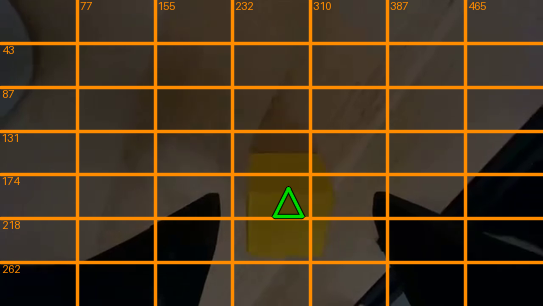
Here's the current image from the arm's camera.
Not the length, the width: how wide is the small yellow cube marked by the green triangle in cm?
About 2.9 centimeters
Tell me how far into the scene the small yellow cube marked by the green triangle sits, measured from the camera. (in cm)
About 9.3 centimeters
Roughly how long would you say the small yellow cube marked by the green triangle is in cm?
About 4.1 centimeters
